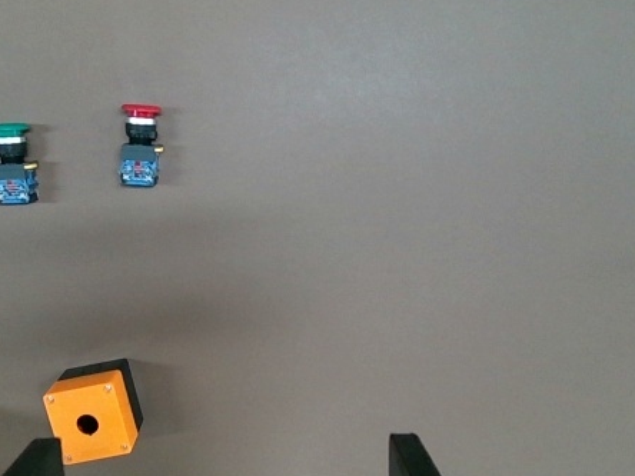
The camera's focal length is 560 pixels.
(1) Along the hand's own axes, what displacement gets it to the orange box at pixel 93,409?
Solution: left 15.2 cm / down 14.6 cm / forward 36.4 cm
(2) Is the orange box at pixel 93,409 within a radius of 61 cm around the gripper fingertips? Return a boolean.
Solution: true
